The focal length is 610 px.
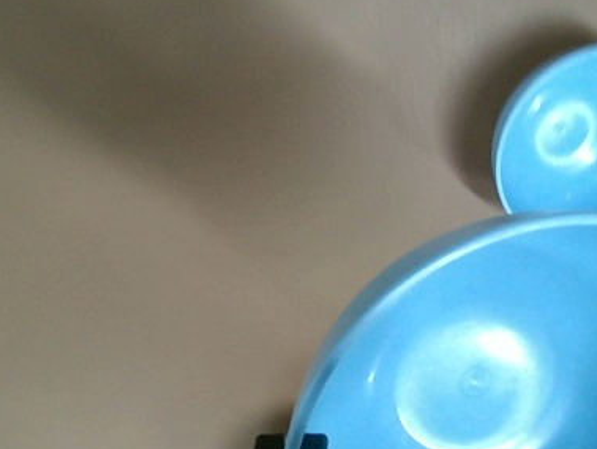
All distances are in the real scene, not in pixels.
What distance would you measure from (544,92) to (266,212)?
0.674 feet

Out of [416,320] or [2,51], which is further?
[2,51]

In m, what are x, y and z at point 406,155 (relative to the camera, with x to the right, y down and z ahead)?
(0.077, -0.049, 0.432)

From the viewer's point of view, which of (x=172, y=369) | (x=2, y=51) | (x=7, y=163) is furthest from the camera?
(x=172, y=369)

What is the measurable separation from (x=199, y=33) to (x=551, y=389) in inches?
11.74

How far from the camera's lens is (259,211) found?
0.443m

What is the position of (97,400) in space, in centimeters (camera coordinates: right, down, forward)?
(-16.5, 14.5, 50.8)

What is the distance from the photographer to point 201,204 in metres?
0.439

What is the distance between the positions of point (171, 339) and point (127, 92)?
0.639 ft

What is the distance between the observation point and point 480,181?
0.444 metres

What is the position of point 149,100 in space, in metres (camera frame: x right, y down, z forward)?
(-0.097, -0.081, 0.406)

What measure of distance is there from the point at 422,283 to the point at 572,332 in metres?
0.052

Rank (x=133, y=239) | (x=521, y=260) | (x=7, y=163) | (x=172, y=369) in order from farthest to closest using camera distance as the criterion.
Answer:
(x=172, y=369) > (x=133, y=239) > (x=7, y=163) > (x=521, y=260)

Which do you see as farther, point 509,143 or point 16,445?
point 16,445

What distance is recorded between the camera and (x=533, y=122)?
0.405 metres

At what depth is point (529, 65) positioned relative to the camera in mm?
410

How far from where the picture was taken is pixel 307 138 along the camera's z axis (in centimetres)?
42.3

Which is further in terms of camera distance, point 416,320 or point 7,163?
point 7,163

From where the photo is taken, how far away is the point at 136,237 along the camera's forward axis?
1.467ft

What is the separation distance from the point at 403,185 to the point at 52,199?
0.246 m

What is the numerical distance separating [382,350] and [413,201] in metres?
0.273

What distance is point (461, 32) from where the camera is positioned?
1.305ft

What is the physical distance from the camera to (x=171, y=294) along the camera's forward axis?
46.9 centimetres
